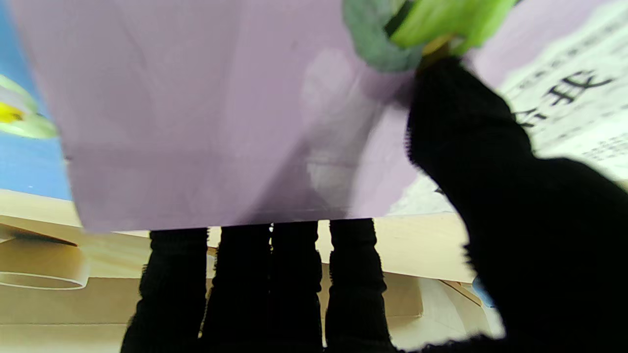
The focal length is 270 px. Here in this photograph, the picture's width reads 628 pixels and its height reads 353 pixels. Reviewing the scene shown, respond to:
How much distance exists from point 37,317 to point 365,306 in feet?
1.44

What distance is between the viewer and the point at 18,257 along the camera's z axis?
12.63 inches

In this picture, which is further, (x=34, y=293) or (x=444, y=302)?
(x=444, y=302)

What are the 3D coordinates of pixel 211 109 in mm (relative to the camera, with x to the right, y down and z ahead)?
(-25, -18, 71)

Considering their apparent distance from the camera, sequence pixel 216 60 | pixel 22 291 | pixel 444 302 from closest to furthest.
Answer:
pixel 216 60 → pixel 22 291 → pixel 444 302

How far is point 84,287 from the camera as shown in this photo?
353mm

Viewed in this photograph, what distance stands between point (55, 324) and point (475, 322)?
2.492 ft

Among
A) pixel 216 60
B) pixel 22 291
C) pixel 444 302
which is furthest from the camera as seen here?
pixel 444 302

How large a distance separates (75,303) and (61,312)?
0.66 inches

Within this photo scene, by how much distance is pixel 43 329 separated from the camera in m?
0.32

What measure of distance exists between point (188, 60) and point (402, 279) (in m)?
0.56

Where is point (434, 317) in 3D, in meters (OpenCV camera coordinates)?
(0.261, 0.282, 0.532)

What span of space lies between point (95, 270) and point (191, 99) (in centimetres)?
41.6

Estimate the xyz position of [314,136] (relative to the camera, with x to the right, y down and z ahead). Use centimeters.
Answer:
(0.3, -1.2, 8.3)

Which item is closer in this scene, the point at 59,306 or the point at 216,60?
the point at 216,60

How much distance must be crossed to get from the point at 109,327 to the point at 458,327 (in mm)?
632

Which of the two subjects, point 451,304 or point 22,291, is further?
point 451,304

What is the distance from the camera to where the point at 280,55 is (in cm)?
6.5

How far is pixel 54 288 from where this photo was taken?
1.093 feet

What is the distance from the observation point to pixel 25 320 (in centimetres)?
31.7

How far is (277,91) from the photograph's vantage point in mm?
72

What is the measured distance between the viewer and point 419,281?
1.803ft

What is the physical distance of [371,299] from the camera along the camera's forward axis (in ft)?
0.32
